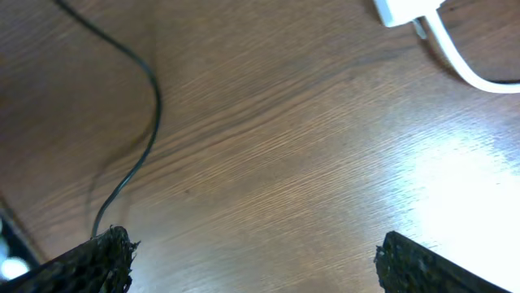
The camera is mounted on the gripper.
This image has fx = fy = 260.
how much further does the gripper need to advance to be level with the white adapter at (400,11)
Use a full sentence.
The white adapter at (400,11) lies ahead of the gripper tips, along the gripper axis, by 16.6cm.

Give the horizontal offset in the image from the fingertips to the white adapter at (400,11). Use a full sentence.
The lateral move that lines the hand up with the white adapter at (400,11) is 11.4cm to the right.

